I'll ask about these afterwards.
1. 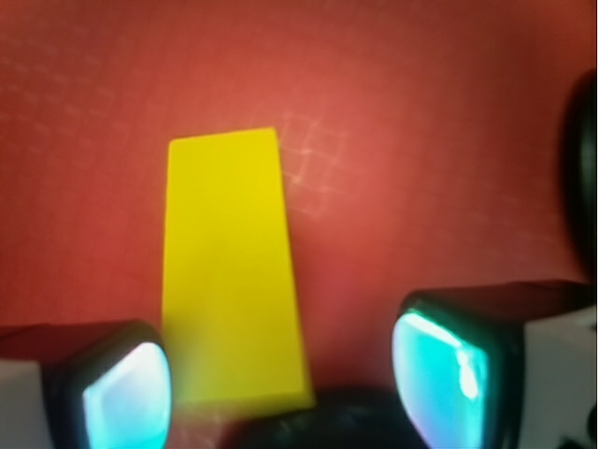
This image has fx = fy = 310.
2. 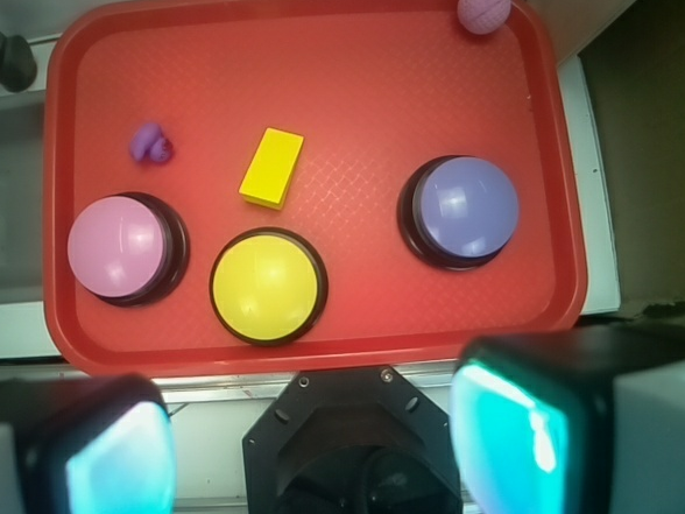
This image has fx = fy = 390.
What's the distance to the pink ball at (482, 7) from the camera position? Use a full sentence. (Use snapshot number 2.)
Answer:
From the lens, the pink ball at (482, 7) is about 30.3 cm away.
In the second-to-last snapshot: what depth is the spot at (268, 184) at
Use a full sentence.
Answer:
Relative to the camera, the spot at (268, 184) sits at a depth of 7.9 cm.
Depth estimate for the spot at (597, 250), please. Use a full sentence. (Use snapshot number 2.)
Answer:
The depth of the spot at (597, 250) is 33.0 cm.
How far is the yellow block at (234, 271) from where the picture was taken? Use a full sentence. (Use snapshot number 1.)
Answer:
The distance between the lens and the yellow block at (234, 271) is 7.3 cm.
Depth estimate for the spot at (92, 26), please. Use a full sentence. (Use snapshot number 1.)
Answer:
The range from the camera to the spot at (92, 26) is 9.1 cm.
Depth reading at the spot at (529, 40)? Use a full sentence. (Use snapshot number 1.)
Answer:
The z-distance from the camera to the spot at (529, 40) is 9.1 cm.
